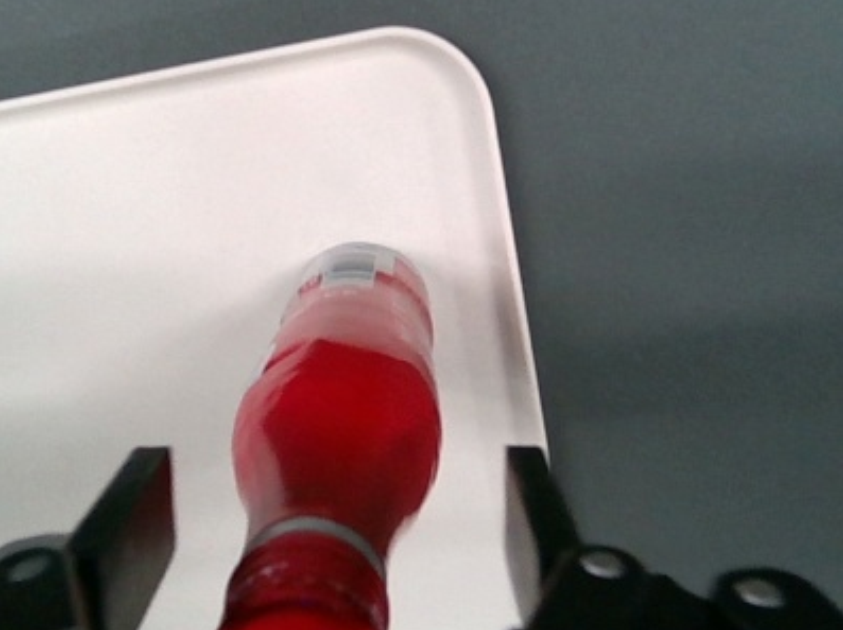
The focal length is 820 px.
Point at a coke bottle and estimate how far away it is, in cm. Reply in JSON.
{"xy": [338, 416], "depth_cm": 17.4}
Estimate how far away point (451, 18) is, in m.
0.29
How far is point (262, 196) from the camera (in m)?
0.30
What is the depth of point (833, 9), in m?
0.29
